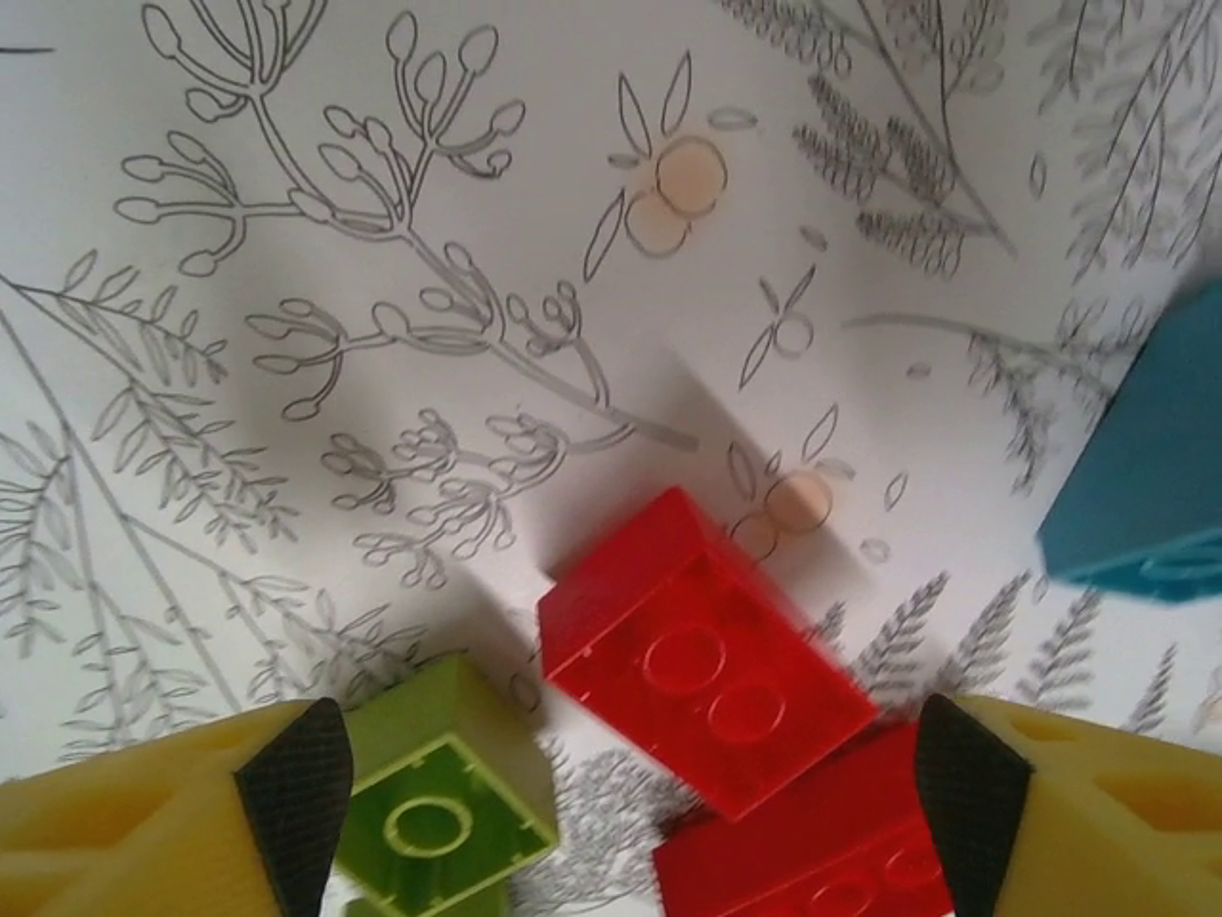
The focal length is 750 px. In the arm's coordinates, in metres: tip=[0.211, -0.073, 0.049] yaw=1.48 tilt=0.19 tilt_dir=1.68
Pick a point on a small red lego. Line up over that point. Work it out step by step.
Small red lego: pixel (669, 635)
Where the gripper would land: (608, 649)
Offset right in the image ≈ 0.010 m
Offset up in the image ≈ 0.001 m
Image right, in the arm's axes = (cos(yaw), sin(yaw)) = (cos(1.48), sin(1.48)) = (0.091, 0.996)
Image up, in the arm's axes = (-sin(yaw), cos(yaw)) = (-0.996, 0.091)
Move = offset right × image right + offset up × image up = 0.010 × (0.091, 0.996) + 0.001 × (-0.996, 0.091) = (0.000, 0.010) m
Target = tip + move = (0.211, -0.073) + (0.000, 0.010) = (0.211, -0.063) m
Length of the move = √(0.000² + 0.010²) = 0.010 m
Lined up before the move (within 0.02 m)? 0.010 < 0.02, so yes
